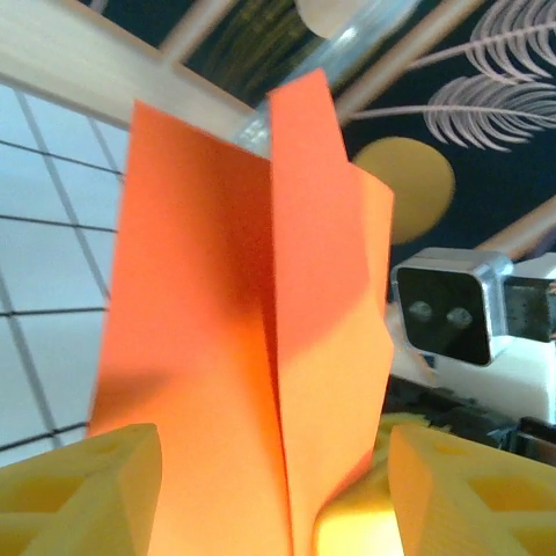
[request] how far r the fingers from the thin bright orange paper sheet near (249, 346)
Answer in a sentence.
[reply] Distance from the claw tips to the thin bright orange paper sheet near (249, 346) is estimated at 4.0 centimeters.
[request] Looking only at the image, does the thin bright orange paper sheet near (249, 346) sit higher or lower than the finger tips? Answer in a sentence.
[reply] The thin bright orange paper sheet near (249, 346) is higher in the image.
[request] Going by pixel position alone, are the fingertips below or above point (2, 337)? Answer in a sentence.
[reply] In the image, the fingertips are below point (2, 337).
